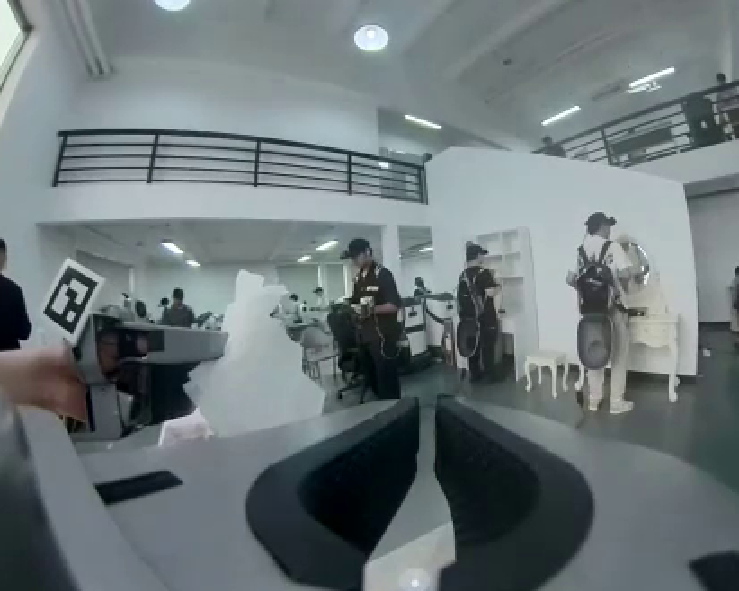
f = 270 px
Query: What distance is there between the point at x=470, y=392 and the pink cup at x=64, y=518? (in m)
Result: Not in this picture.
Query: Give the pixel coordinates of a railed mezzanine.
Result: x=241, y=158
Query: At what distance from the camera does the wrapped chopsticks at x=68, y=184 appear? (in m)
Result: Wrapped chopsticks not visible.
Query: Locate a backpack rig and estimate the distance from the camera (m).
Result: x=596, y=284, 1.65m
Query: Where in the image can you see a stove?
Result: Stove not found.
